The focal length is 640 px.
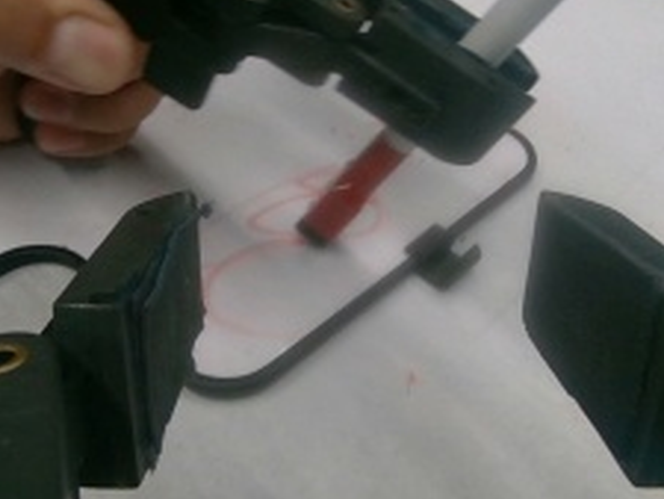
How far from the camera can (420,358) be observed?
184 millimetres

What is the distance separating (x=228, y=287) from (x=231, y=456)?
0.050m

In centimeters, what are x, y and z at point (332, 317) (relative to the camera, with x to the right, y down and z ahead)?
(0.0, 2.0, 18.7)

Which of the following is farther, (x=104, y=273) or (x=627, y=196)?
(x=627, y=196)

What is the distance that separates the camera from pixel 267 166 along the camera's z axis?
0.227 metres

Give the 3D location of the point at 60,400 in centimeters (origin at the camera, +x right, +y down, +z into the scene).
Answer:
(-2.7, 1.5, 6.3)

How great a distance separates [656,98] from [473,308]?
157 mm

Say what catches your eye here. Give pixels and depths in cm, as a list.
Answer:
- red marker (517,22): 13.6 cm

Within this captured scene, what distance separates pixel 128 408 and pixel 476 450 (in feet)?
0.383

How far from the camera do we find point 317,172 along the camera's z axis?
0.748 feet

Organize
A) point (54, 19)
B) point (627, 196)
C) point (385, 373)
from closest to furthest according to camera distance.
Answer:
1. point (54, 19)
2. point (385, 373)
3. point (627, 196)

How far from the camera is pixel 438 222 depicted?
0.216 m

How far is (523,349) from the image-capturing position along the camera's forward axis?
190mm

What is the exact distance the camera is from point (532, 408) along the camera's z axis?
17.7 cm

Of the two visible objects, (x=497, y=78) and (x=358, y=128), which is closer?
(x=497, y=78)

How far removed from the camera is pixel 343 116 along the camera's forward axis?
0.251m

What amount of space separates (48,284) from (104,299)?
131 millimetres

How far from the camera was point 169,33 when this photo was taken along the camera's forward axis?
0.441ft
